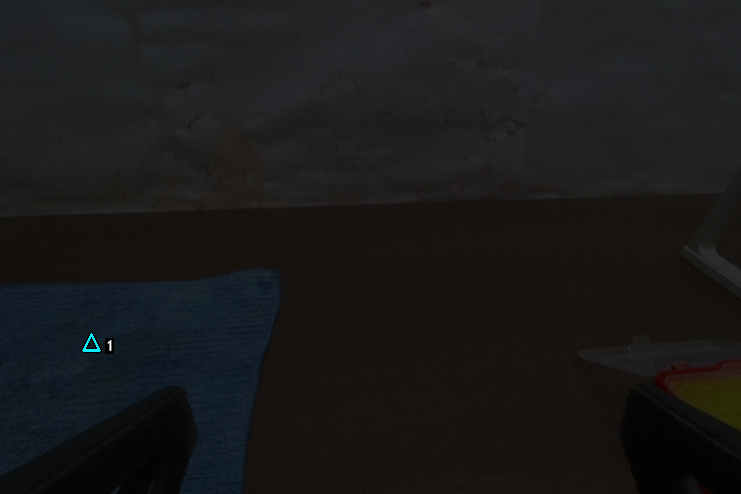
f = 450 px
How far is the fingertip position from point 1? 36.2 centimeters
